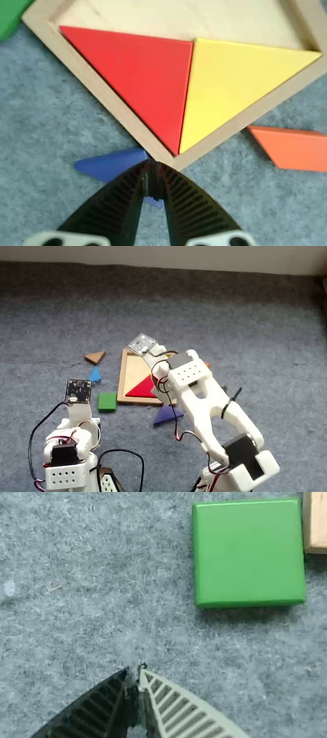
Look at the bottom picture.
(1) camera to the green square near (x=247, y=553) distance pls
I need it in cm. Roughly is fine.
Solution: 13 cm
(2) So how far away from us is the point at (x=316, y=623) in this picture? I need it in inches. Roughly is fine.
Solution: 5 in
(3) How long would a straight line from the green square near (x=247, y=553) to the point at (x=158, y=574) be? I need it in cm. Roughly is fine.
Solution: 3 cm
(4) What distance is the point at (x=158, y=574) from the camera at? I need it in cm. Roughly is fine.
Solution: 14 cm
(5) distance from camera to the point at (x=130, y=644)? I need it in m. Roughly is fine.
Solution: 0.13 m
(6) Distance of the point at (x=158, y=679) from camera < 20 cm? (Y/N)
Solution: Y
